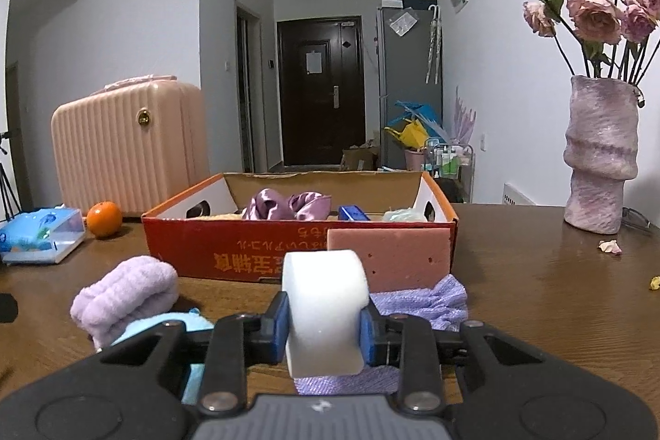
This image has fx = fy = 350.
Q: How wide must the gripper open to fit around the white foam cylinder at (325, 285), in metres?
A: Around 0.025 metres across.
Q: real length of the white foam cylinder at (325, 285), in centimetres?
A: Approximately 4.9 centimetres.
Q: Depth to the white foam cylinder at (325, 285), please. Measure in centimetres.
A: Close to 12.3 centimetres.
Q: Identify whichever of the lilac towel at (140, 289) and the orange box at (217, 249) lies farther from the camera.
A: Looks like the orange box.
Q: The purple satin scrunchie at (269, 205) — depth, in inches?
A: It's 12.6 inches away.
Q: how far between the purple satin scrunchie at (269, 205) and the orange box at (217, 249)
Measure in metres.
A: It comes to 0.071 metres.
